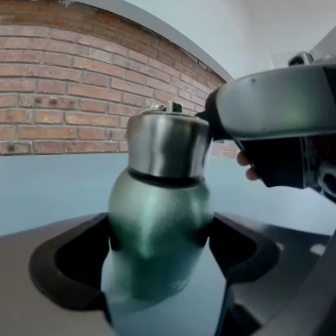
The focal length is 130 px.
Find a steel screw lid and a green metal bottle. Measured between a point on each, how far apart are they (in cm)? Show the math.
Steel screw lid: at (166, 144), depth ≈ 7.2 cm
Green metal bottle: at (161, 217), depth ≈ 7.4 cm
Offset in the image plane ≈ 4.4 cm
Depth offset = 7.4 − 7.2 = 0.2 cm
Distance = √(offset in the image plane² + depth offset²) = √(4.4² + 0.2²) = 4.4 cm
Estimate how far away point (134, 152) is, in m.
0.082
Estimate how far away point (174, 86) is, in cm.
74.1
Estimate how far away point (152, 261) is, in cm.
7.7
